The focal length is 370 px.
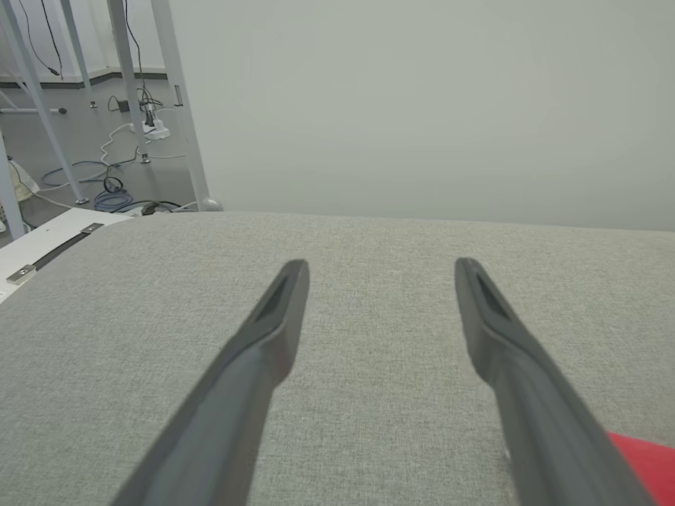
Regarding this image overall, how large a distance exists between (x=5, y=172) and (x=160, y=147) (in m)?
0.834

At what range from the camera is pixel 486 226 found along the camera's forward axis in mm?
446

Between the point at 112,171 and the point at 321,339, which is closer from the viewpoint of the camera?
the point at 321,339

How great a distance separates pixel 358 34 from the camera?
1.758ft

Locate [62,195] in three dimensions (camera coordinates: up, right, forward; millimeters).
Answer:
(197, -938, 1304)

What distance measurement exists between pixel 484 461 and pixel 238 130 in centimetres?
61.8

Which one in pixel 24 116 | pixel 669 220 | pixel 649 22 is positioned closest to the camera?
pixel 649 22

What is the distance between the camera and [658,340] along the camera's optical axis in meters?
0.275

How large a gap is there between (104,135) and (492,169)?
1882 millimetres

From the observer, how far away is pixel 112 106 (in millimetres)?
2241

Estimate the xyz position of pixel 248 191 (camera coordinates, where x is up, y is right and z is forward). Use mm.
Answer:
(120, -173, 732)

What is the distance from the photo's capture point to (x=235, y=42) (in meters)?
0.570

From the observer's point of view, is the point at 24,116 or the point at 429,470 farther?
the point at 24,116

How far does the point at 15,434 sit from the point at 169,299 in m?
0.133

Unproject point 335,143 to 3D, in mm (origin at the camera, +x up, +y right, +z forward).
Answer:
(191, -3, 644)

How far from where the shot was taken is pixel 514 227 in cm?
44.4

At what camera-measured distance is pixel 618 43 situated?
0.486m

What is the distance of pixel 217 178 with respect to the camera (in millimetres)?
726

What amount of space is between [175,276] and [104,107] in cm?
241.6

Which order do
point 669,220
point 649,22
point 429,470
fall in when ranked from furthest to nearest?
point 669,220 > point 649,22 > point 429,470

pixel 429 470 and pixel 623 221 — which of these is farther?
pixel 623 221

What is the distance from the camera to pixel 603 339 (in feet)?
0.910

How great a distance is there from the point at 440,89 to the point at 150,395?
0.550m
